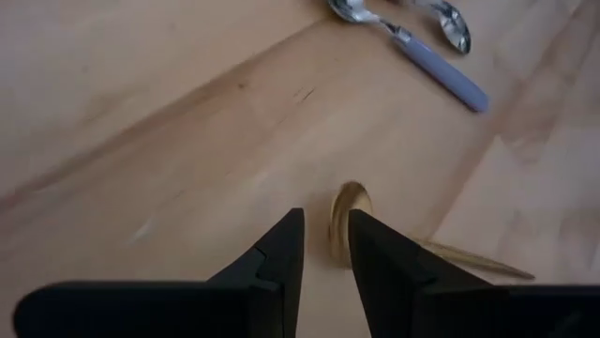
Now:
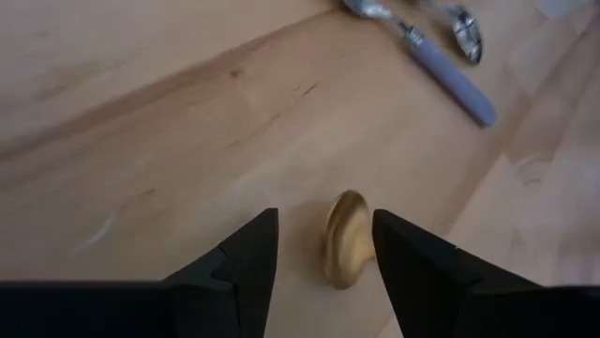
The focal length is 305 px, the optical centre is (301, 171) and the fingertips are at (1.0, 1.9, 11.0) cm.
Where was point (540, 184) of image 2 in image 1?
[537, 163]
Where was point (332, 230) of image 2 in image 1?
[337, 217]
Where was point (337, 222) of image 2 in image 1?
[340, 210]
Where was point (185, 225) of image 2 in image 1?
[212, 220]
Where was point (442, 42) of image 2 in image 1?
[431, 37]
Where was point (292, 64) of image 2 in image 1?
[291, 72]
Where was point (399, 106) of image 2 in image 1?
[393, 101]
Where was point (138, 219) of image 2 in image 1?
[173, 217]
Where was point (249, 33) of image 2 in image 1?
[252, 48]
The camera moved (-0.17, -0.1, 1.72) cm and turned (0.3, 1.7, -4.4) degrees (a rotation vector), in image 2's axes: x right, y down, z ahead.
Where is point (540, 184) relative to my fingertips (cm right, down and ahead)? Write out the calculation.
Match in image 1: (537, 163)
Lens distortion: small
Without the rotation = (537, 163) rotated by (-0.3, -1.7, 4.4) degrees = (523, 182)
Disparity in x = 523 − 540 = -17 px
Pixels from centre = 523 − 301 = 222 px
Depth = (focal length × move right − pixels from centre × move ahead) ÷ disparity = (305 × (-0.17) − 222 × 1.72) ÷ (-17) = (-51.85 − 381.84) ÷ (-17) = -433.69 ÷ (-17) = 25.5 cm
Right of the camera ≈ 20.3 cm
Down from the camera ≈ 1.1 cm
Offset = (right, down, depth) − fingertips = (20.3, 1.1, 25.5) − (1.0, 1.9, 11.0) = (19.3, -0.8, 14.5) cm
Between the fingers? no
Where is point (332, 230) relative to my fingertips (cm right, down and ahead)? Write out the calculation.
Match in image 1: (337, 217)
Lens distortion: small
Without the rotation = (337, 217) rotated by (-0.3, -1.7, 4.4) degrees = (324, 221)
Disparity in y = 221 − 230 = -9 px, too small to triangulate
Depth by eye ≈ 11.5 cm
Right of the camera = (x − centre x) × depth ÷ focal length = (332 − 301) × 11.5 ÷ 305 = 1.2 cm
Down from the camera = (y − centre y) × depth ÷ focal length = (230 − 171) × 11.5 ÷ 305 = 2.2 cm
Offset = (right, down, depth) − fingertips = (1.2, 2.2, 11.5) − (1.0, 1.9, 11.0) = (0.2, 0.3, 0.5) cm
Between the fingers? yes
